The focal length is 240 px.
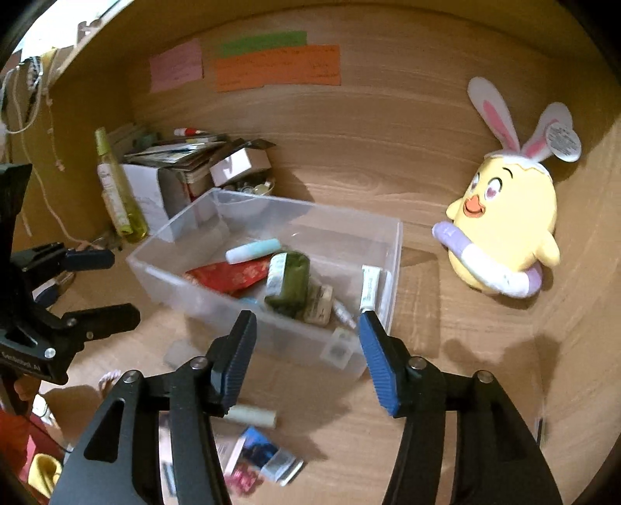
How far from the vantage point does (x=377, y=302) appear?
0.796 ft

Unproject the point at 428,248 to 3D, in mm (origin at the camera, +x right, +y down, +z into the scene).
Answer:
(183, -16, 328)

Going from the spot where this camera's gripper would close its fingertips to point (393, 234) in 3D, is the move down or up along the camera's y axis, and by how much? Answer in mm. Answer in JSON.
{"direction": "up", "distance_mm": 64}

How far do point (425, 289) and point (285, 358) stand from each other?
18.5cm

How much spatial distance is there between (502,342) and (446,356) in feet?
0.28

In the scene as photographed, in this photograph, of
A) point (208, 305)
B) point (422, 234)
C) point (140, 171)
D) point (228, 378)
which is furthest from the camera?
point (422, 234)

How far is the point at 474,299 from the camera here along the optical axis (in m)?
0.25

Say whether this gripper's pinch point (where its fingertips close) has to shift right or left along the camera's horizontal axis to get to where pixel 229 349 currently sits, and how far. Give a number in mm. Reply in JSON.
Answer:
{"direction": "left", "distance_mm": 30}

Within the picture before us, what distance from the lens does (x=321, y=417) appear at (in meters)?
0.17

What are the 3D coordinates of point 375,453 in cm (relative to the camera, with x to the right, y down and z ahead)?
(5.5, 15.6, 13.9)

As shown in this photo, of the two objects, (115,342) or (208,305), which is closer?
(208,305)

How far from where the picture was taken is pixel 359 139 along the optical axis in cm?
31.7

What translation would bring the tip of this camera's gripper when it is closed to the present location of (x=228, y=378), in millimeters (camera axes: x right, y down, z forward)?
(-27, 3, -60)

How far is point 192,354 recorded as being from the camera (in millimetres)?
177

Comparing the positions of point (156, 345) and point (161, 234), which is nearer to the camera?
point (156, 345)

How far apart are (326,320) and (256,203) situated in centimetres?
17.2

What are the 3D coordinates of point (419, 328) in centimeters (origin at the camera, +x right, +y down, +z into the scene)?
(12.1, 7.4, 22.9)

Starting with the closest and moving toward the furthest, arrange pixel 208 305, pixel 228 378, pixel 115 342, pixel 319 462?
pixel 228 378 < pixel 319 462 < pixel 208 305 < pixel 115 342

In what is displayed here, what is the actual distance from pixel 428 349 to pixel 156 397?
0.765 ft

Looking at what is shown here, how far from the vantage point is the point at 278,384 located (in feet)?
0.63

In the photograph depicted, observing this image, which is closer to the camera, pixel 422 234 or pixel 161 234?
pixel 161 234

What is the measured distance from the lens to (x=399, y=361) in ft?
0.25

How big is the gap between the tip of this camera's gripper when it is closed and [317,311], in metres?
0.10

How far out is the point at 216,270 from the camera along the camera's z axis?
0.27 meters

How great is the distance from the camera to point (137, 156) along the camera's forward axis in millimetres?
320

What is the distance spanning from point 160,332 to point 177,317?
0.03m

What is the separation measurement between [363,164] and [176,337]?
344mm
